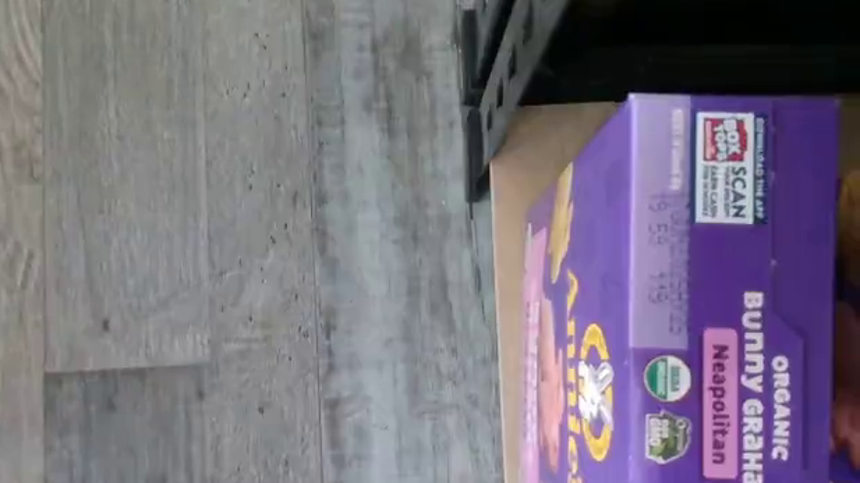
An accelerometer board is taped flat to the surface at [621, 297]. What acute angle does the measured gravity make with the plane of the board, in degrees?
2 deg

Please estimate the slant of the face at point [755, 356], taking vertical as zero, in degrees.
87 deg

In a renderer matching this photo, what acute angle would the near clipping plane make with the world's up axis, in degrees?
81 deg

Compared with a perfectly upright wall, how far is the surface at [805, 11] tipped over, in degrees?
43 deg

